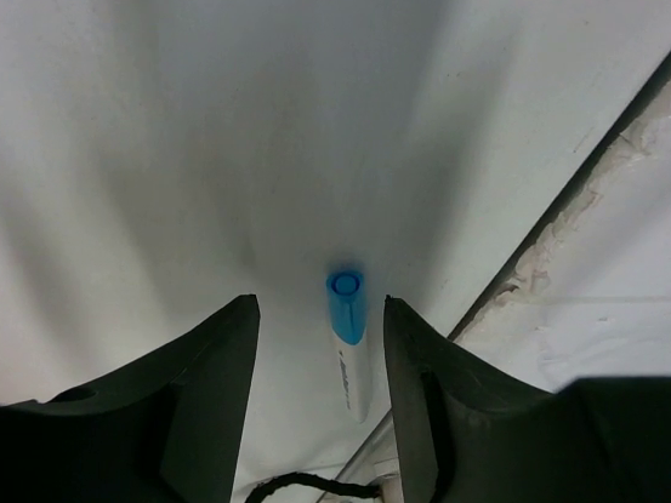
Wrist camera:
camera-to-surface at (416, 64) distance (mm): 101
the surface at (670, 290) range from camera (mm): 188
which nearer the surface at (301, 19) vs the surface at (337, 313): surface at (301, 19)
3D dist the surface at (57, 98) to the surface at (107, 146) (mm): 14
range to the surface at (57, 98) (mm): 96
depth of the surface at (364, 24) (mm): 92
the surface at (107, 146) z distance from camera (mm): 106
